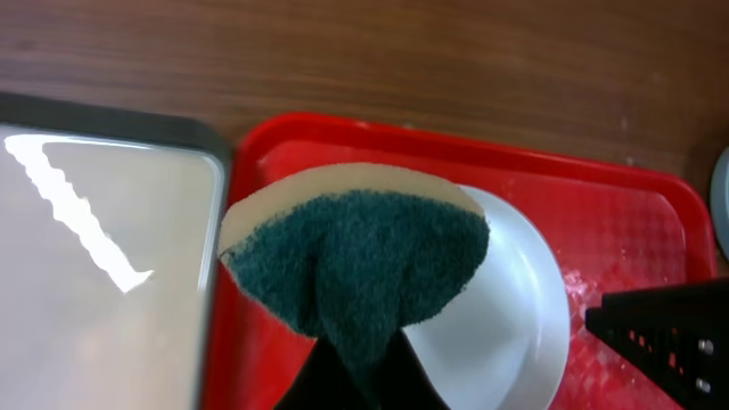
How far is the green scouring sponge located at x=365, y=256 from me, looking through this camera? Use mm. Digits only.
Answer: 79
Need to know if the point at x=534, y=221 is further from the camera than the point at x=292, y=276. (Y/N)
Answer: Y.
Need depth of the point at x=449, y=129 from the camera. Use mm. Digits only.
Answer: 295
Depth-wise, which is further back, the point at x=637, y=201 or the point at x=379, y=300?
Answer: point at x=637, y=201
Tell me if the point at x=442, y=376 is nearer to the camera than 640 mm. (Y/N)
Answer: Y.
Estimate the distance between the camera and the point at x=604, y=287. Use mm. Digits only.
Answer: 305
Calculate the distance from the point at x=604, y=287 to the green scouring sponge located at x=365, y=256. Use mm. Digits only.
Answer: 306
